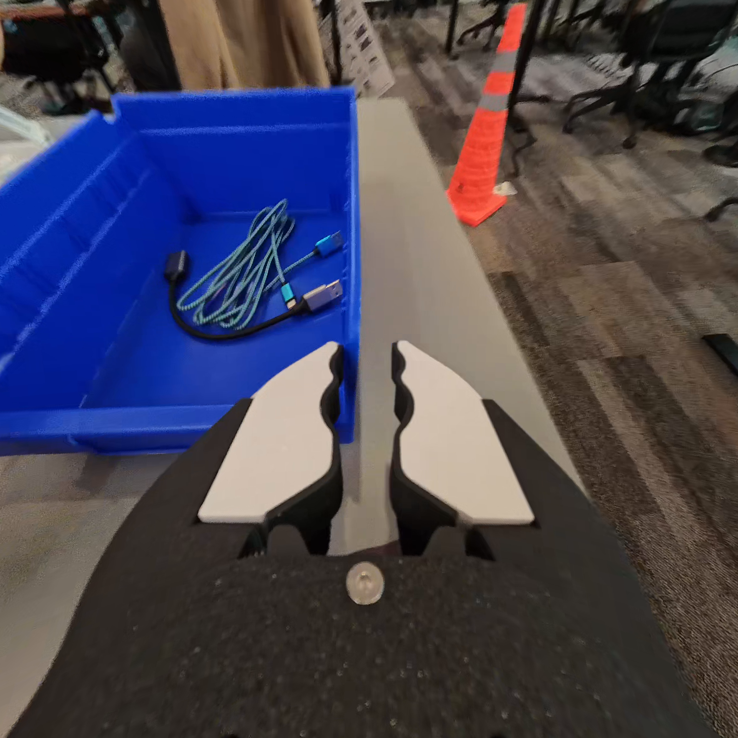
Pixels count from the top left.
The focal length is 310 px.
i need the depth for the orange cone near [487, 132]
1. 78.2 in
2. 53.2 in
2
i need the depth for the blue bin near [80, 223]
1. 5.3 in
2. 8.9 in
2
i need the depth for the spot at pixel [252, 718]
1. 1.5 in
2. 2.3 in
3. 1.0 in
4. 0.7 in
1
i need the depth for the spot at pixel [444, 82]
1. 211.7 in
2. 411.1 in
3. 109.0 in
3
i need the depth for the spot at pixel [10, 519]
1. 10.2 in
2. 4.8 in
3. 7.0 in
3
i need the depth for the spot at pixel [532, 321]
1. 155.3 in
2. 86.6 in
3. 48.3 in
3
